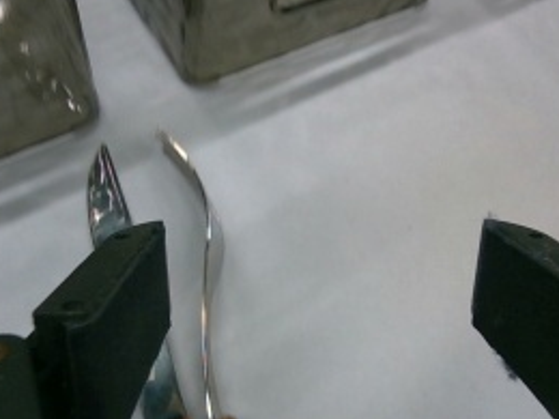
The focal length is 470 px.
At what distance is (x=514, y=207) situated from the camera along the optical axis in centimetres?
21.3

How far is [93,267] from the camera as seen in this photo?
8.1cm

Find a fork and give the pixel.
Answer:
(119, 211)

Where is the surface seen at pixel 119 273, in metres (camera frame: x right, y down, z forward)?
(-0.027, 0.011, 0.078)

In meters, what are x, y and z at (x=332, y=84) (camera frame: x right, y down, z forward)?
(0.025, -0.059, 0.222)

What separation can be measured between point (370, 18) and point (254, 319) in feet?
0.533

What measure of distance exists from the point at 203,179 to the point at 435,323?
0.108 metres

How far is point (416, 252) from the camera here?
0.193 metres

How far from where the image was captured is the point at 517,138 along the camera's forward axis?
230 mm

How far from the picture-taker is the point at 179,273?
0.560 ft

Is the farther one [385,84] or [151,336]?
[385,84]

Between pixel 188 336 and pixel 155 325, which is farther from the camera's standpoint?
pixel 188 336

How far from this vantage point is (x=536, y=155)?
0.228 meters

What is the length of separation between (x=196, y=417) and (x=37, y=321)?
10.0cm

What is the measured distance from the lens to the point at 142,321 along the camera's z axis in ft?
0.280

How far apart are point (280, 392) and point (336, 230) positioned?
6.6 cm

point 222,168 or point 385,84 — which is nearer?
point 222,168

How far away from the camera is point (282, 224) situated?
18.7 centimetres
